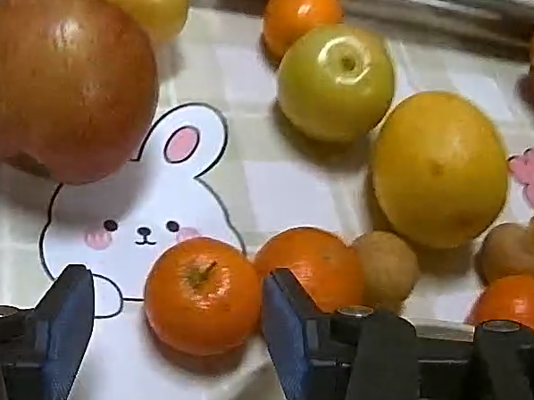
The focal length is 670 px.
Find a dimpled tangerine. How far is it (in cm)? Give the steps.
Location: (202, 295)
Opposite edges: (194, 359), (211, 239)
Apparent span = sqrt((211 - 194)^2 + (359 - 239)^2) = 121 px
Physical span: about 3.6 cm
Distance from the camera = focal length * physical span / apparent span = 670 * 3.6 / 121 = 19.9 cm
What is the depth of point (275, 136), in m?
0.270
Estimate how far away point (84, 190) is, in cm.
22.9
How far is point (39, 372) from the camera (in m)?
0.096
